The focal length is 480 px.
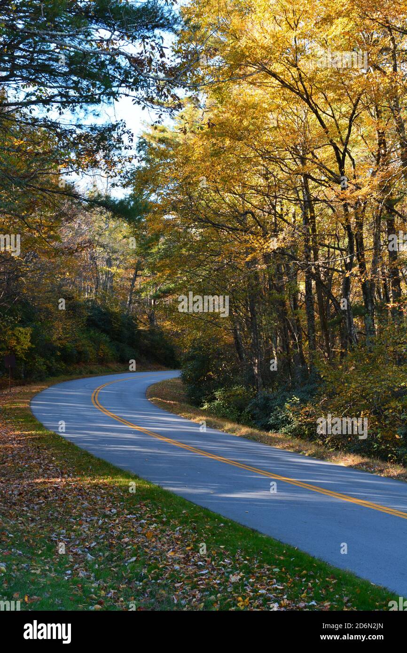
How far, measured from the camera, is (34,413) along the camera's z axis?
765 inches

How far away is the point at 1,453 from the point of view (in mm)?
12469

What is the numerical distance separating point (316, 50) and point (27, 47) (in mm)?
8939

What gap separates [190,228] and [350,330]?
7.91 meters

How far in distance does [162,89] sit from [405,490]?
31.7 feet

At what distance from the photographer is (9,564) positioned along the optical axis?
589 centimetres

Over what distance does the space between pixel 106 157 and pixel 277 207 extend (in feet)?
41.7

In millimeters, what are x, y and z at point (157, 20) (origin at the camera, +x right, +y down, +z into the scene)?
(-831, -5550, 8773)

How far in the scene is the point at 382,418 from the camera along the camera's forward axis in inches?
599

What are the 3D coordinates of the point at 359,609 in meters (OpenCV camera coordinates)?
(1.66, 3.01, 5.15)

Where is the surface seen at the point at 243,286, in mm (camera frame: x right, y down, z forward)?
(1959, -1959, 23594)

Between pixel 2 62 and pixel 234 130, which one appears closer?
pixel 2 62

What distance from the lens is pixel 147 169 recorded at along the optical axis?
57.7 feet

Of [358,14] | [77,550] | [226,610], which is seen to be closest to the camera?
[226,610]

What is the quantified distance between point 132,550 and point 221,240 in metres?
15.6

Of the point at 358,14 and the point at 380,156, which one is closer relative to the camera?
the point at 358,14

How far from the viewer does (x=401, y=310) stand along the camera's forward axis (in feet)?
50.5

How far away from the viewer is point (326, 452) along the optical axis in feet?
48.8

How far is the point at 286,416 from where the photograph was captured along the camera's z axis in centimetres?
1955

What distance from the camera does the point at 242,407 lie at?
25.1m

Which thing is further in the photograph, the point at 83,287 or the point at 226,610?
the point at 83,287

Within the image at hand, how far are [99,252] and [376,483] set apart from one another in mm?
46990

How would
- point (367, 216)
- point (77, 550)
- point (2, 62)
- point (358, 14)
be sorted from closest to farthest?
point (77, 550)
point (2, 62)
point (358, 14)
point (367, 216)
